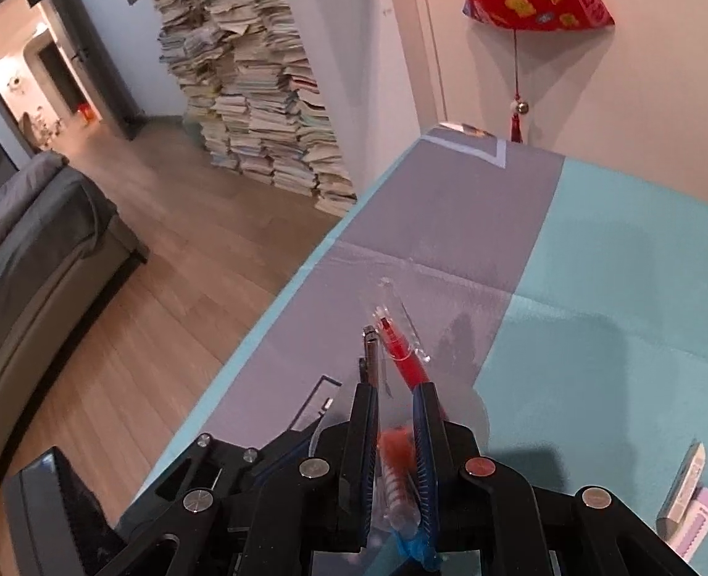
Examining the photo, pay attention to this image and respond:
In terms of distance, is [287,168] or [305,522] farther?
[287,168]

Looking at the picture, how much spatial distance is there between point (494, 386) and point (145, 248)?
60.51 inches

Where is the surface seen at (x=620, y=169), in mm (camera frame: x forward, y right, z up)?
(476, 417, 193)

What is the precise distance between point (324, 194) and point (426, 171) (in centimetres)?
81.8

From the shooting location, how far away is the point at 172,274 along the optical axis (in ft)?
4.112

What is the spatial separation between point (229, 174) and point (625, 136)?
58.20 inches

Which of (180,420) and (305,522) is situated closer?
(305,522)

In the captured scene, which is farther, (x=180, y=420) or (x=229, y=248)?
(x=229, y=248)

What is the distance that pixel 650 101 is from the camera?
35.7cm

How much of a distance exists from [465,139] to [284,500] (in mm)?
410

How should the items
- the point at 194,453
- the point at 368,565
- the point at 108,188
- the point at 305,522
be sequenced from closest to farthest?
the point at 305,522 → the point at 194,453 → the point at 368,565 → the point at 108,188

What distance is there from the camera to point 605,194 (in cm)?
29.4

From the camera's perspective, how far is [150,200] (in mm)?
1676

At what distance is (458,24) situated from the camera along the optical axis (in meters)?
0.469

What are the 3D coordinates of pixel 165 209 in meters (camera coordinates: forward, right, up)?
(1.556, -0.865, 0.353)

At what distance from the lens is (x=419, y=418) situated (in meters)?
0.098

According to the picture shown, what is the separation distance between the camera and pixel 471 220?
31.9cm

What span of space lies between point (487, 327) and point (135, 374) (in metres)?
1.130

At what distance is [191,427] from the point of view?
10.73 inches

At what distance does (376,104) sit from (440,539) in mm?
697

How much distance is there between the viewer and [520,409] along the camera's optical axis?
0.710ft

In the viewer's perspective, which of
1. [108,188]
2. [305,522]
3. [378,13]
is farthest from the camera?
[108,188]

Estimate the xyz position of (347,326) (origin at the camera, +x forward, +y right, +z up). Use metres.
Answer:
(0.290, -0.005, -0.029)
